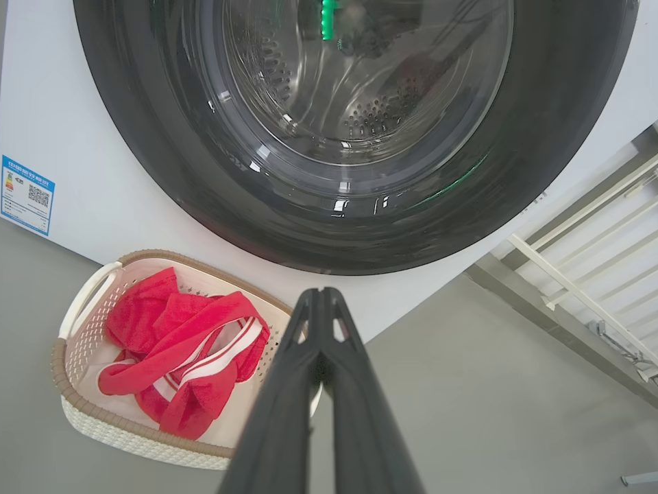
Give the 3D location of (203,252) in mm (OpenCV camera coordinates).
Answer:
(-173, 7, 465)

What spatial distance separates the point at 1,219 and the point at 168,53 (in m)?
0.388

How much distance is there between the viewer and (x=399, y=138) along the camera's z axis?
37.6 centimetres

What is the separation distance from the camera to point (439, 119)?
353 mm

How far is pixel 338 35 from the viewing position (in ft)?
1.070

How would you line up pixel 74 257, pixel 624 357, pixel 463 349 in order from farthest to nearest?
pixel 624 357, pixel 463 349, pixel 74 257

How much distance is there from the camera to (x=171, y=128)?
33.0 centimetres

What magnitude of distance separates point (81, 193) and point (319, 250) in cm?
31.1

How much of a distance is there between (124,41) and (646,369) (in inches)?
89.67

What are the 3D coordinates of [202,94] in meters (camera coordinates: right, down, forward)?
(-0.128, -0.155, 0.333)

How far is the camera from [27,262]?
17.89 inches

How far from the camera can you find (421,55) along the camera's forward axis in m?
0.325

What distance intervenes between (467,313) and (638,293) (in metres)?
0.885

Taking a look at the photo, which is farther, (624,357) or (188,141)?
(624,357)

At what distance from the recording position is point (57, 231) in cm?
45.8

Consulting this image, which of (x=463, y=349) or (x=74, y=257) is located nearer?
(x=74, y=257)

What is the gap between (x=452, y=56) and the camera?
316mm

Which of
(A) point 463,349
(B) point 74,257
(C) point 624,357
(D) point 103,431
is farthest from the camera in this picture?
(C) point 624,357

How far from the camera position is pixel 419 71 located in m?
0.335

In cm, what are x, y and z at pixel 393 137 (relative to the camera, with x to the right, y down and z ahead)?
(7.4, -12.5, 37.8)

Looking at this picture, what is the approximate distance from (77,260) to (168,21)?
38.5cm

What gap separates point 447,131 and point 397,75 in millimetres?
80

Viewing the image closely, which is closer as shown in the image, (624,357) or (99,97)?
(99,97)
